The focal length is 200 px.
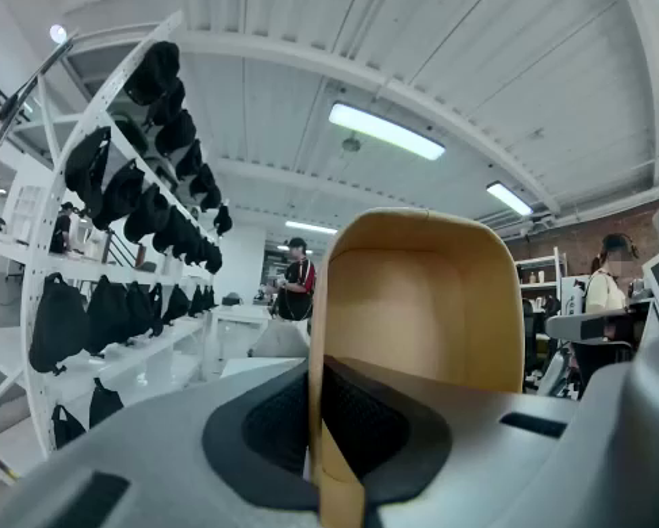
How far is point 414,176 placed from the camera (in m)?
2.78

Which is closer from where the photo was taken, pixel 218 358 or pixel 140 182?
pixel 140 182

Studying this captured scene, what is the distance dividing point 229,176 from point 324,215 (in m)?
2.19

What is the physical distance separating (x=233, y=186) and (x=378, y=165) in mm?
2558

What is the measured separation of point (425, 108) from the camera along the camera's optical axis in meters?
1.42

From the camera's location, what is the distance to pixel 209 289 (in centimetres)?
180.4

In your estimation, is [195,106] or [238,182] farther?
[238,182]

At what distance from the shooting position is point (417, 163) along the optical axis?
2.48 meters

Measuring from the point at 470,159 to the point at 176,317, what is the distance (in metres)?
3.37

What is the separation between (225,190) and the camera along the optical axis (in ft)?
11.57

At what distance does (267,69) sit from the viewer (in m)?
1.30

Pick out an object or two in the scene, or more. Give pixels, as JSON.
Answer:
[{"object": "container", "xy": [420, 301]}]

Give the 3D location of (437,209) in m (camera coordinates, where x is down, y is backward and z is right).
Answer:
(-1.045, -3.688, 2.109)

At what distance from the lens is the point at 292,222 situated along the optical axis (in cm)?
409.7

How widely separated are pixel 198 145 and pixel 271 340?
4.473 ft

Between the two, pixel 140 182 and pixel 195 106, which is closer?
pixel 140 182

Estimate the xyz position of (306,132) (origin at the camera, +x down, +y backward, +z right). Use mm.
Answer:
(-1534, -2106, -247)

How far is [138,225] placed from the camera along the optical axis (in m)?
0.58
